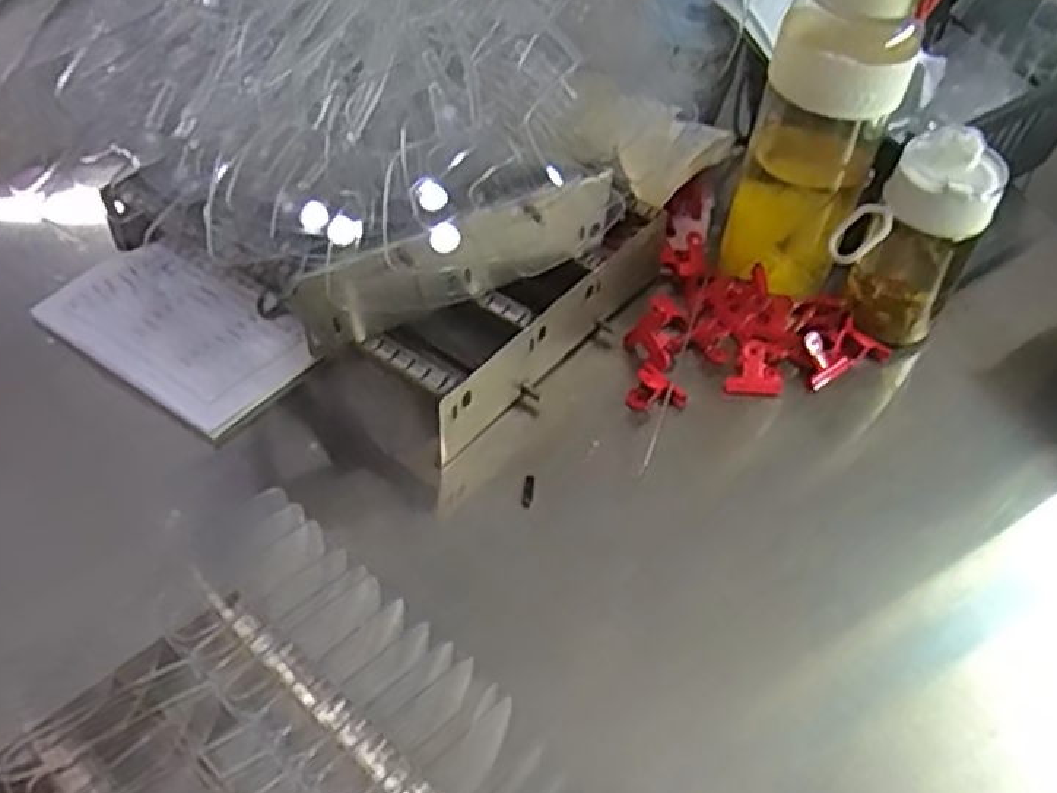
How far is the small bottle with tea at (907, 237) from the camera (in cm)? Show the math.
Edges: (971, 126), (856, 327)
Real span: about 15.9 cm
Apparent span = sqrt((971 - 856)^2 + (327 - 126)^2) = 232 px
Focal length: about 900 px
Depth = focal length * real span / apparent span = 900 * 15.9 / 232 = 61.7 cm
